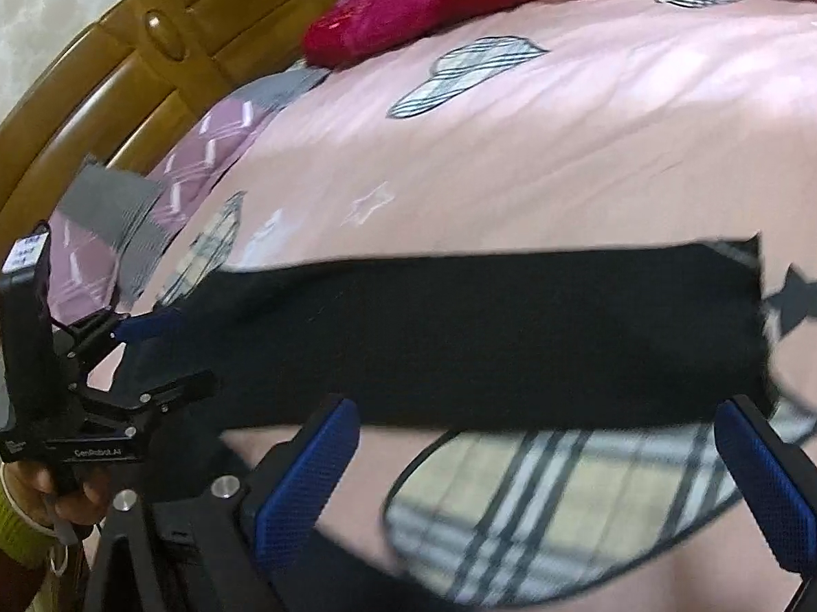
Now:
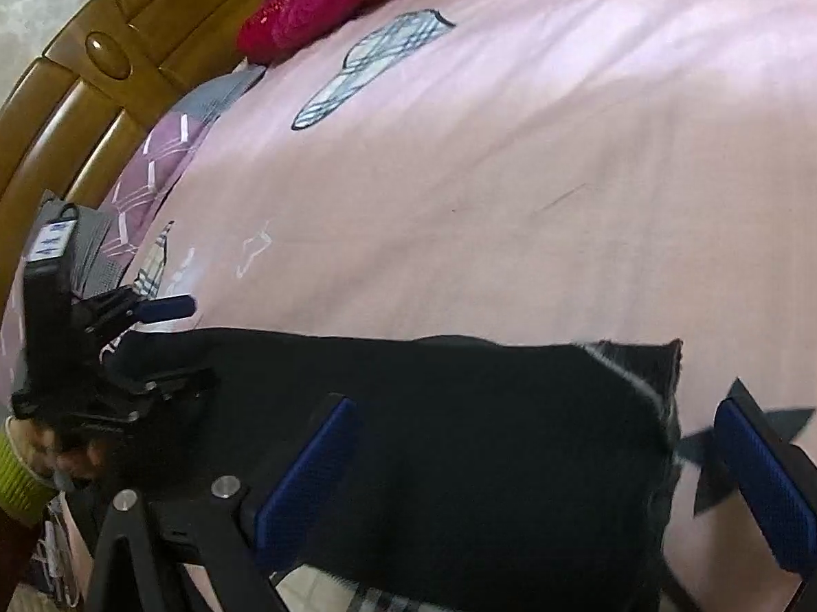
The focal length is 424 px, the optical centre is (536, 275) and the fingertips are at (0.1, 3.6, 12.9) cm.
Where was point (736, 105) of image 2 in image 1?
[777, 122]
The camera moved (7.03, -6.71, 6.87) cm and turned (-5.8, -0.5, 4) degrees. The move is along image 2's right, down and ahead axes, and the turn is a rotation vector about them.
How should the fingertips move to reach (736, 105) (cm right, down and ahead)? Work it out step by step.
Same point in image 1: (777, 122)
Lens distortion: too large to triangulate
Estimated depth ≈ 17.2 cm
Right of the camera ≈ 9.5 cm
Down from the camera ≈ -8.0 cm
From the fingertips = (right, down, depth) − fingertips = (9.5, -8.0, 17.2) − (0.1, 3.6, 12.9) = (9.4, -11.6, 4.3) cm
Between the fingers? no
